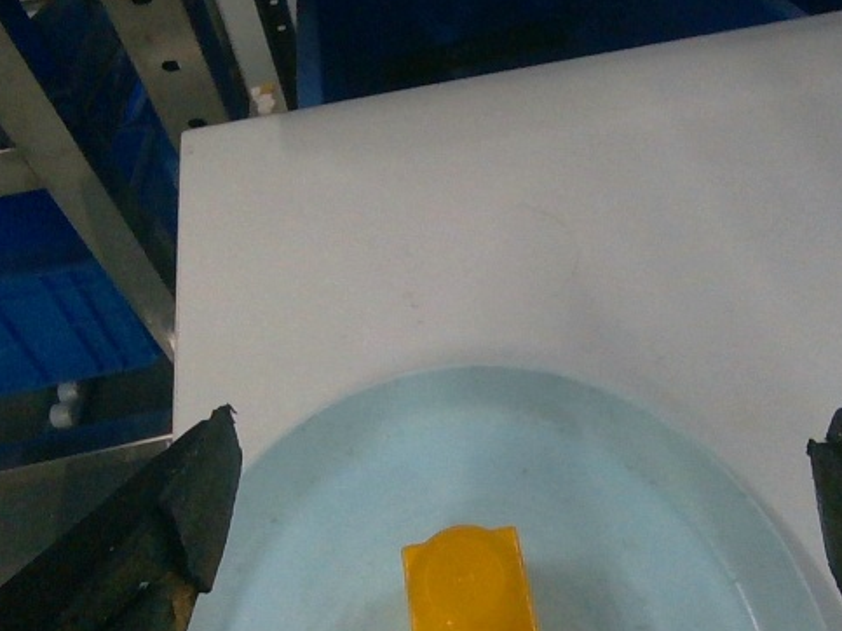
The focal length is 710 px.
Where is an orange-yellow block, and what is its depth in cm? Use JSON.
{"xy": [476, 612], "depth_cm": 15.1}
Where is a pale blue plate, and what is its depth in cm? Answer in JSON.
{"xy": [656, 464], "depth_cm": 21.9}
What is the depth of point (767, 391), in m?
0.245
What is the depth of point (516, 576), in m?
0.157
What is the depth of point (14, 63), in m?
0.416
